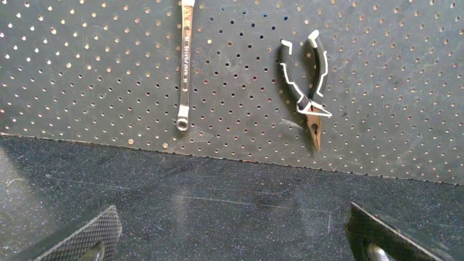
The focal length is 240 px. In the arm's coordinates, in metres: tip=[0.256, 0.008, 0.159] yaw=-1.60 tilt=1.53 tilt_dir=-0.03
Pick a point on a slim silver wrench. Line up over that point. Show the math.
Slim silver wrench: at (185, 20)
Going straight down, the gripper lands: below the picture
Error right in the picture ≈ -0.071 m
Error up in the picture ≈ 0.229 m
Picture right, in the arm's axes = (cos(yaw), sin(yaw)) = (cos(-1.60), sin(-1.60)) = (-0.029, -1.000)
Picture up, in the arm's axes = (-sin(yaw), cos(yaw)) = (1.000, -0.029)
Move = error right · picture right + error up · picture up = -0.071 · (-0.029, -1.000) + 0.229 · (1.000, -0.029) = (0.231, 0.064) m
Goal = tip + move = (0.256, 0.008) + (0.231, 0.064) = (0.487, 0.072) m
Length of the move = √(0.231² + 0.064²) = 0.240 m
Lined up already (within 0.02 m)? 0.240 ≥ 0.02, so no
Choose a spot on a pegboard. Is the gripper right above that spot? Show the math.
Pegboard: at (90, 51)
Going straight down, the gripper lands: below the picture
Error right in the picture ≈ -0.190 m
Error up in the picture ≈ 0.231 m
Picture right, in the arm's axes = (cos(yaw), sin(yaw)) = (cos(-1.60), sin(-1.60)) = (-0.029, -1.000)
Picture up, in the arm's axes = (-sin(yaw), cos(yaw)) = (1.000, -0.029)
Move = error right · picture right + error up · picture up = -0.190 · (-0.029, -1.000) + 0.231 · (1.000, -0.029) = (0.237, 0.183) m
Goal = tip + move = (0.256, 0.008) + (0.237, 0.183) = (0.493, 0.191) m
Length of the move = √(0.237² + 0.183²) = 0.299 m
Lined up (within 0.02 m)? 0.299 ≥ 0.02, so no
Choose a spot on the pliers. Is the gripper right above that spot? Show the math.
Pliers: at (309, 107)
Going straight down, the gripper lands: below the picture
Error right in the picture ≈ 0.101 m
Error up in the picture ≈ 0.227 m
Picture right, in the arm's axes = (cos(yaw), sin(yaw)) = (cos(-1.60), sin(-1.60)) = (-0.029, -1.000)
Picture up, in the arm's axes = (-sin(yaw), cos(yaw)) = (1.000, -0.029)
Move = error right · picture right + error up · picture up = 0.101 · (-0.029, -1.000) + 0.227 · (1.000, -0.029) = (0.224, -0.108) m
Goal = tip + move = (0.256, 0.008) + (0.224, -0.108) = (0.480, -0.100) m
Length of the move = √(0.224² + (-0.108)²) = 0.249 m
Lined up (within 0.02 m)? 0.249 ≥ 0.02, so no
